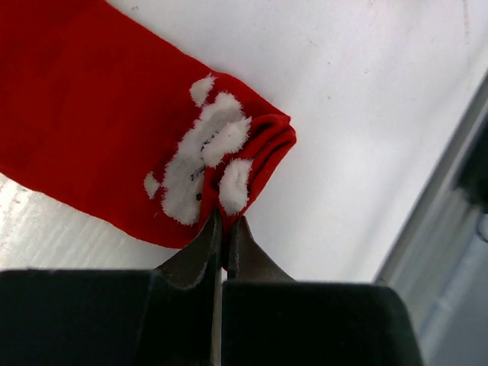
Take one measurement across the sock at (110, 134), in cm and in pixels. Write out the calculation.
Real size: about 8.2 cm
Edge pixels: (70, 205), (165, 42)
Size in the image = sqrt((165 - 70)^2 + (205 - 42)^2) = 189 px
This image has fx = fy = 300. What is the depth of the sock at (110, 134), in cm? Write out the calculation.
Distance = focal length * real size / size in the image = 300 * 8.2 / 189 = 13.0 cm
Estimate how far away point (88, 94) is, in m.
0.122
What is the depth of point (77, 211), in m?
0.132
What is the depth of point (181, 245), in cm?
14.6
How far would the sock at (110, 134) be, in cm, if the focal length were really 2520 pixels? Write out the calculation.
Distance = focal length * real size / size in the image = 2520 * 8.2 / 189 = 109.3 cm
